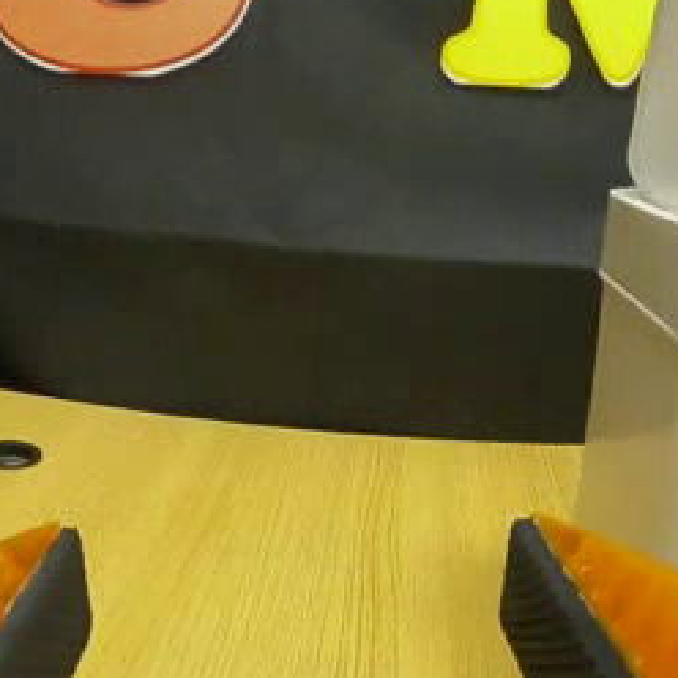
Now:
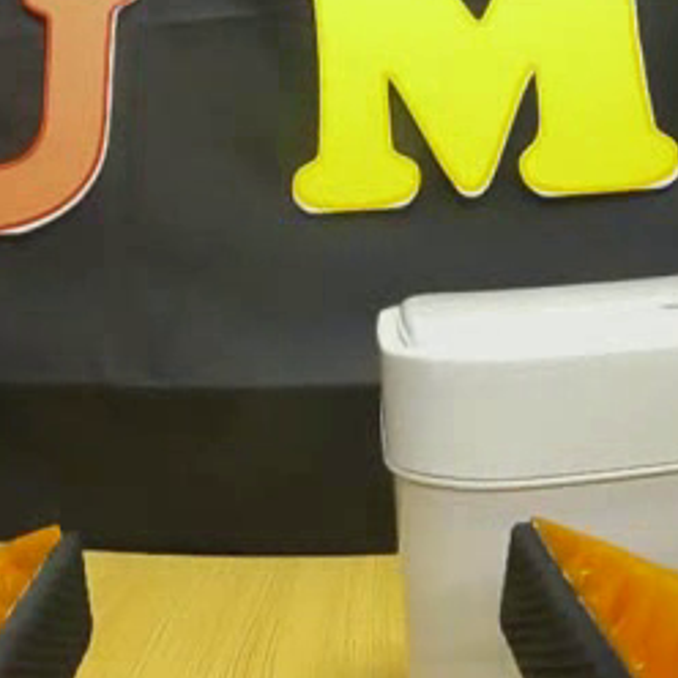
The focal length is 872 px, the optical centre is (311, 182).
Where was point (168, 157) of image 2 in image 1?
[314, 12]
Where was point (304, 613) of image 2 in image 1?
[424, 499]
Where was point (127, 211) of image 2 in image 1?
[266, 63]
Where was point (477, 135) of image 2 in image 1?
[632, 26]
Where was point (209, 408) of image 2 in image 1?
[333, 275]
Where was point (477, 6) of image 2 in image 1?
out of view
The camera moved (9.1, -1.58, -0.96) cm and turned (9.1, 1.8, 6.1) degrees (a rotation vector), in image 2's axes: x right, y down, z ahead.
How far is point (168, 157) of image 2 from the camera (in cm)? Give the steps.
Same point in image 1: (314, 12)
Lens distortion: too large to triangulate
Estimated depth ≈ 70.6 cm
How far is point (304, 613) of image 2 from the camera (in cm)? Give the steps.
Same point in image 1: (424, 499)
Lens distortion: too large to triangulate
Estimated depth ≈ 51.2 cm
